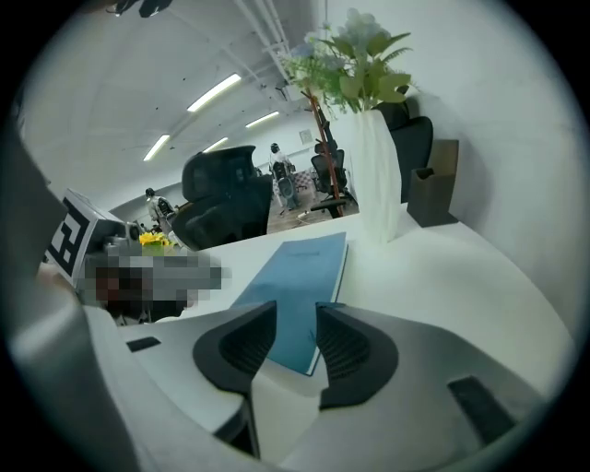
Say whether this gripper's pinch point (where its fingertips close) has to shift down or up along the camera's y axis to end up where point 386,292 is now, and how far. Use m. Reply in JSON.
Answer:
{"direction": "down", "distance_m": 0.022}

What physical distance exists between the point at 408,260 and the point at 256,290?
23.8cm

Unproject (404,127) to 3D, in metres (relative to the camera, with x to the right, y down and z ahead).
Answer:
(0.406, -0.396, 0.378)

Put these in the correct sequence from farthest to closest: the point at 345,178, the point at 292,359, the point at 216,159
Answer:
1. the point at 345,178
2. the point at 216,159
3. the point at 292,359

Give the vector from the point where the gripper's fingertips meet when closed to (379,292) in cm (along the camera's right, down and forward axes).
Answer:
(10.7, 2.3, 4.2)

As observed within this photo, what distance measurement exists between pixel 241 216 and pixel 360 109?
58.9 cm

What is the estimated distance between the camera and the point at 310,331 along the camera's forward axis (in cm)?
13.2

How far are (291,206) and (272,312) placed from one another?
3316 millimetres

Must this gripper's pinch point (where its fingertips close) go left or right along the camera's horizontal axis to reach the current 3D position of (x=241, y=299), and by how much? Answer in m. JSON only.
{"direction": "left", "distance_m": 0.085}

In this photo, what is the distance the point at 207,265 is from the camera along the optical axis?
0.131 m

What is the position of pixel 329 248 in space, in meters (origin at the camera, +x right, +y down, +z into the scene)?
(0.057, 0.032, 0.246)

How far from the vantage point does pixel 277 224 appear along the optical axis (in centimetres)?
274.3

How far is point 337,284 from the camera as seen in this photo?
17.9 centimetres

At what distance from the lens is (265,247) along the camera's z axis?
33.9cm

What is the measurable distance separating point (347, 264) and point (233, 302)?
196 mm

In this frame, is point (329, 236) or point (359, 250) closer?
point (359, 250)

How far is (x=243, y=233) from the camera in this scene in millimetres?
699

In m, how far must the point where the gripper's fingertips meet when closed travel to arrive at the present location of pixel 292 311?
0.072

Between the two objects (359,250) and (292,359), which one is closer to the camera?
(292,359)

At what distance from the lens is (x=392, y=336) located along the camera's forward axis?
1.93 inches

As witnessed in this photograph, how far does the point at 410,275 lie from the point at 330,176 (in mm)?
2218

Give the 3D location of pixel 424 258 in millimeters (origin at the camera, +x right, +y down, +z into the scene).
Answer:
(185, 40, 160)

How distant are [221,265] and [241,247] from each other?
2.98 inches

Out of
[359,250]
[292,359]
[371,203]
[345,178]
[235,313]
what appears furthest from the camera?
[345,178]

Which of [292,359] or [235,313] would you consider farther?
[292,359]

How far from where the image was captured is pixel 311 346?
11.7cm

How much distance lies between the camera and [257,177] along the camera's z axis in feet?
1.919
